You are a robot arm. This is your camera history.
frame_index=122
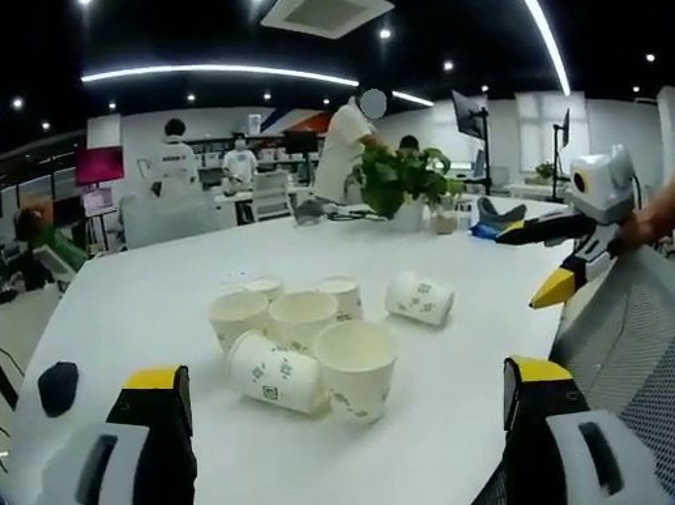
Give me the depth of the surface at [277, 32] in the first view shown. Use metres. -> 2.71
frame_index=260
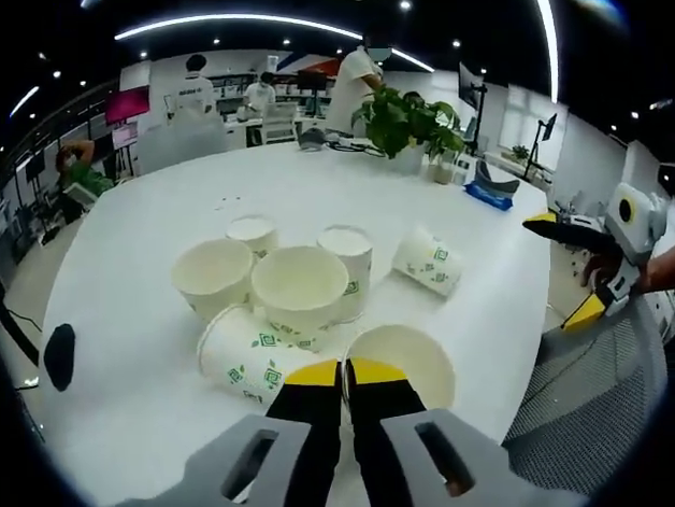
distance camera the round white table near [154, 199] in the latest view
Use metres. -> 0.48
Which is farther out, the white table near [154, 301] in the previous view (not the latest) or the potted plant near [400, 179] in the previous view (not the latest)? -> potted plant
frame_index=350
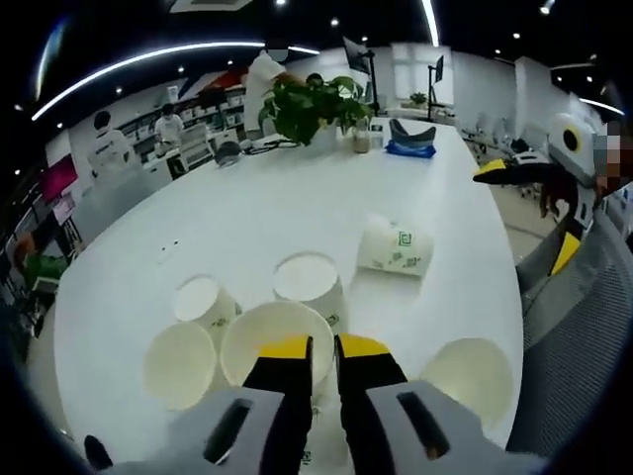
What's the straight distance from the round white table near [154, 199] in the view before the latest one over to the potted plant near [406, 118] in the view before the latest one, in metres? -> 0.78
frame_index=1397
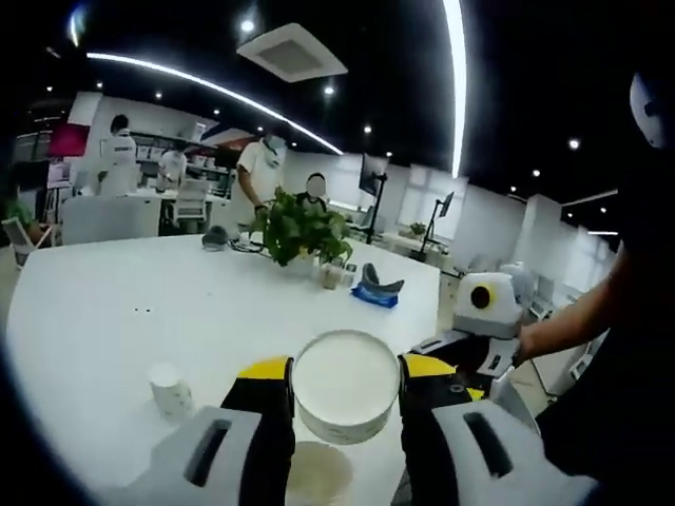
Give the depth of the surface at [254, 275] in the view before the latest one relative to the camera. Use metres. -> 0.28
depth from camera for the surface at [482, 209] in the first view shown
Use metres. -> 0.79
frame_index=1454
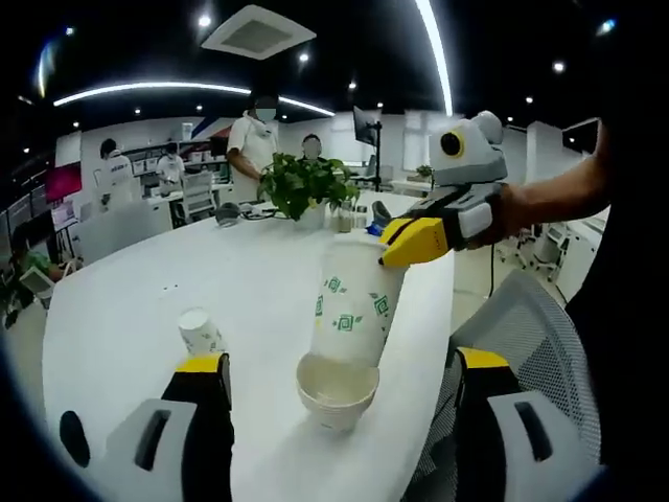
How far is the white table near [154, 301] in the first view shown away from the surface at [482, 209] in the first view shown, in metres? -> 0.94
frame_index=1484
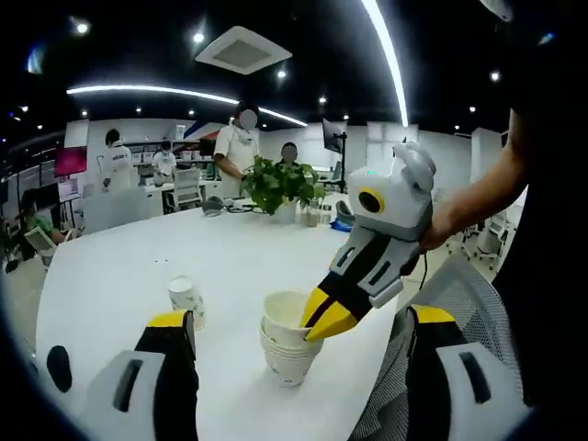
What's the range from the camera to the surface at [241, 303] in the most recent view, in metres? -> 0.36
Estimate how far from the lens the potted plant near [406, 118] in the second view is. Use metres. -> 0.58
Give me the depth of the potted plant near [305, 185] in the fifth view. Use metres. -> 0.76
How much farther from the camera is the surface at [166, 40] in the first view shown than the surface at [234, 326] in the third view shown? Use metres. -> 1.95
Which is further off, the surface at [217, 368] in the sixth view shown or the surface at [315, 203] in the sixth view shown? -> surface at [315, 203] in the sixth view shown
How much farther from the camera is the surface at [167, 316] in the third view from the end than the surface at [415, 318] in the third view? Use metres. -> 0.18
